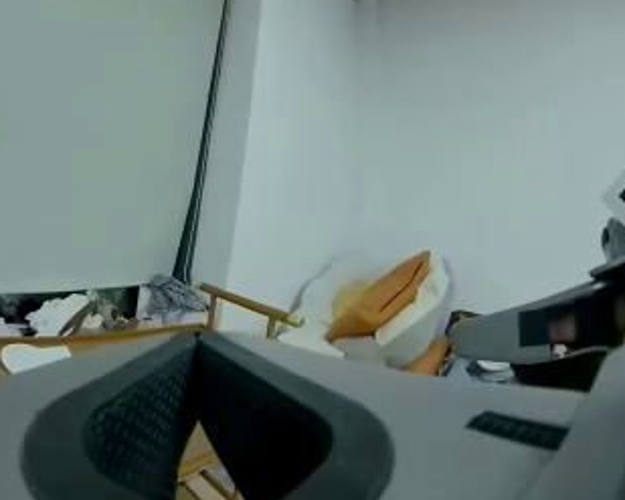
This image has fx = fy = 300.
1. How much farther away does the spot at [415, 114] sit than the spot at [138, 290], in meters? Number only.
0.50
2. What's farther from the viewpoint: the spot at [423, 324] or the spot at [445, 201]?
spot at [445, 201]
3. Distance of the spot at [415, 114] relative to the spot at [316, 144], in meters? Number only.
0.65
4. The spot at [316, 144] is how far from the camera, in meters? Number only.
1.48
